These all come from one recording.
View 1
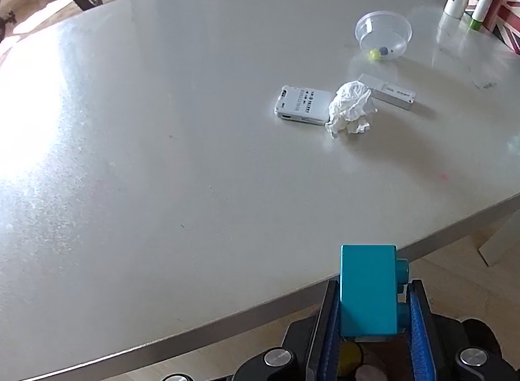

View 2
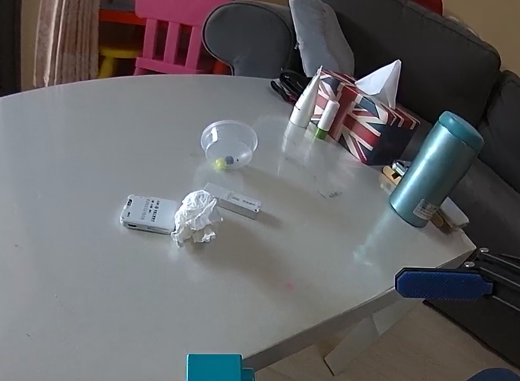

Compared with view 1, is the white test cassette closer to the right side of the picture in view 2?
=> no
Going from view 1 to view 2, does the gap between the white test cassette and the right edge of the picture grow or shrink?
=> grow
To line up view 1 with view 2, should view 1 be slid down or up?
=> down
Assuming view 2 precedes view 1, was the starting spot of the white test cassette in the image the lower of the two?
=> yes
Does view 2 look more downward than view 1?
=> no
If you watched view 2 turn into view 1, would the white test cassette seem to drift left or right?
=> right
